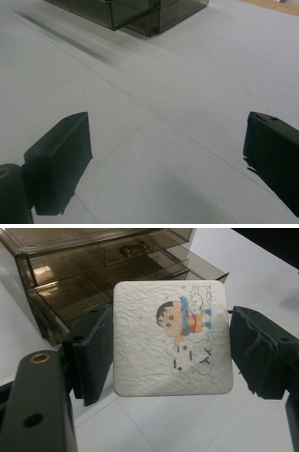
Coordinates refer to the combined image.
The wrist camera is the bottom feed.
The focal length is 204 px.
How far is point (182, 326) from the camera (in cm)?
10.8
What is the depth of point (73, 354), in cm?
7.6
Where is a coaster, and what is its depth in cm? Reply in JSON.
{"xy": [172, 337], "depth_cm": 10.7}
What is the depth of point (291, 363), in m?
0.076
